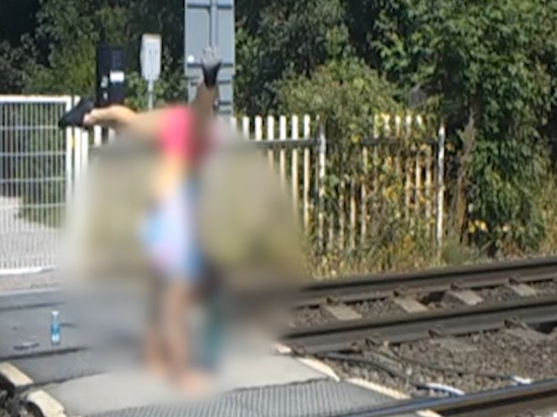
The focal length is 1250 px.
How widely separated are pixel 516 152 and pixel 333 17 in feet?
18.6

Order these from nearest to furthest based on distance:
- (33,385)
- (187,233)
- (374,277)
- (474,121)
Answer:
(187,233)
(33,385)
(374,277)
(474,121)

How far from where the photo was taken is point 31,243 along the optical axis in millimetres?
11594

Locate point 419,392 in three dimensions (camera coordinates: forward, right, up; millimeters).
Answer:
(7687, 867, -1138)

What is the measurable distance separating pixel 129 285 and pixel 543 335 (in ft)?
31.6

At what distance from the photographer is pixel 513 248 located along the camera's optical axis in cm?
1456

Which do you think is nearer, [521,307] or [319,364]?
[319,364]

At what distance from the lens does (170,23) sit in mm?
20703

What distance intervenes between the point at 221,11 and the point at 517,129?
13379 mm

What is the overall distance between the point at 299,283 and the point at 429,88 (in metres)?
14.7

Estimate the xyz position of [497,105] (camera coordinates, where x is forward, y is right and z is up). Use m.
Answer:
(14.46, 2.53, 1.19)

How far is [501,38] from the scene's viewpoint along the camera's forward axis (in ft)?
48.0

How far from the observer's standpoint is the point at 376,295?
36.7 feet

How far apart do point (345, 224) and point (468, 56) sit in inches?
107

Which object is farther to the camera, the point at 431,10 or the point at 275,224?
the point at 431,10

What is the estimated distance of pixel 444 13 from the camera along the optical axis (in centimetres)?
1492

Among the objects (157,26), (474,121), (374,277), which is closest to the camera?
(374,277)

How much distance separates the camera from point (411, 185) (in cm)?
1391

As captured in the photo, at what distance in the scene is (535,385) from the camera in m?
7.07

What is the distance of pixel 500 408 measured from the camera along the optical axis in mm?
6848

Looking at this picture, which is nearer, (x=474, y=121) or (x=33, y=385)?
(x=33, y=385)

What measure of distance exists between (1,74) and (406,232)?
17523mm

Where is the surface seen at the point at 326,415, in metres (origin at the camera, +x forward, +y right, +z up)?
(6.18, 0.24, -1.03)
